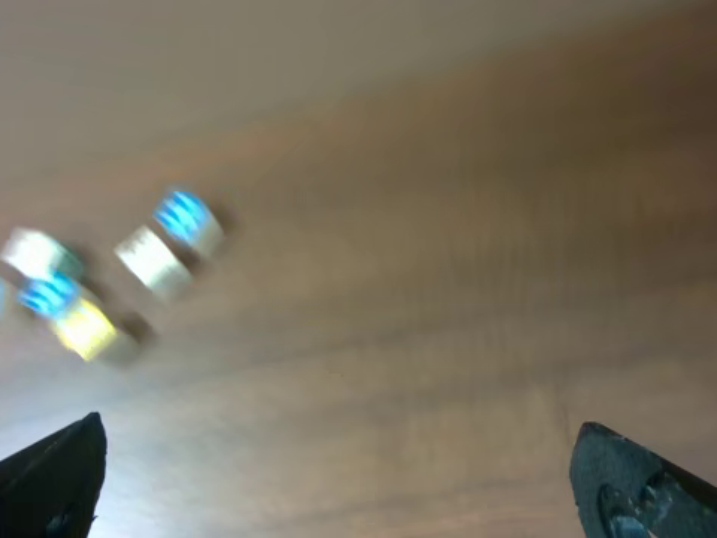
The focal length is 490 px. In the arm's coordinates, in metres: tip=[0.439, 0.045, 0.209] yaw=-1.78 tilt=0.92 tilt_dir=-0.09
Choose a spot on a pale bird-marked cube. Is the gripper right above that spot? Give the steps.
Pale bird-marked cube: pixel (145, 254)
Spot straight below the gripper: (393, 495)
Gap right in the image ≈ -0.178 m
Gap up in the image ≈ 0.163 m
Image right, in the arm's axes = (cos(yaw), sin(yaw)) = (cos(-1.78), sin(-1.78)) = (-0.208, -0.978)
Image up, in the arm's axes = (-sin(yaw), cos(yaw)) = (0.978, -0.208)
Move = gap right · image right + gap up · image up = -0.178 · (-0.208, -0.978) + 0.163 · (0.978, -0.208) = (0.196, 0.140) m
Goal = tip + move = (0.439, 0.045) + (0.196, 0.140) = (0.635, 0.185) m
Distance to move = √(0.196² + 0.140²) = 0.241 m
Lined up (within 0.02 m)? 0.241 ≥ 0.02, so no
